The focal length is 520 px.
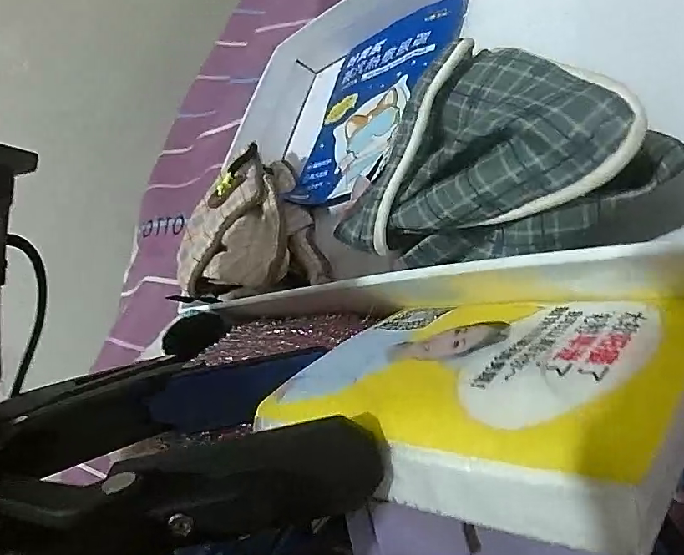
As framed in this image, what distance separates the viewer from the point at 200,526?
7.6 cm

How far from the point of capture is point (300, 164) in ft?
1.007

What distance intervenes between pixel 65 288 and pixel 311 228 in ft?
1.344

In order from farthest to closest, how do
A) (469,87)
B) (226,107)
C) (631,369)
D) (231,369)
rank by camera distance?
(226,107) → (231,369) → (469,87) → (631,369)

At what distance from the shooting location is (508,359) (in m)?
0.096

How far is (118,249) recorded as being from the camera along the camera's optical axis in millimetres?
563

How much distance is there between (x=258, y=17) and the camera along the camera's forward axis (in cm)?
45.8

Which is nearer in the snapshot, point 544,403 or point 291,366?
point 544,403

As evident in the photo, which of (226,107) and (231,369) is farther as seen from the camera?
(226,107)

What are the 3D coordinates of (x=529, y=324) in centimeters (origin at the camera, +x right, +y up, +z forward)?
(4.1, -1.0, 10.6)

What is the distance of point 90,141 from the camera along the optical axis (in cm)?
53.7

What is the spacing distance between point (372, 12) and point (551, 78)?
21.1 cm

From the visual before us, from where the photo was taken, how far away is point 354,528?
0.326ft

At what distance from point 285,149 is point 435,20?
12.8 cm

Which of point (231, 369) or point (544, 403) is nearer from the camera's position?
point (544, 403)

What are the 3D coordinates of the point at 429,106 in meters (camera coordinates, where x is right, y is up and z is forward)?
(0.021, 0.047, 0.133)

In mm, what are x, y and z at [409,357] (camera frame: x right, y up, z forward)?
(15, -18, 115)

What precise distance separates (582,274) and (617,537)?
0.060m

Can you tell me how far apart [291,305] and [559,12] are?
0.167 meters

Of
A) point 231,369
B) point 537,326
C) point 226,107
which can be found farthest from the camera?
point 226,107

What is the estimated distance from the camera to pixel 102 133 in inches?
21.47

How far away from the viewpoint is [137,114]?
57.0 centimetres

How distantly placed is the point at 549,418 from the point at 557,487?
0.014 meters
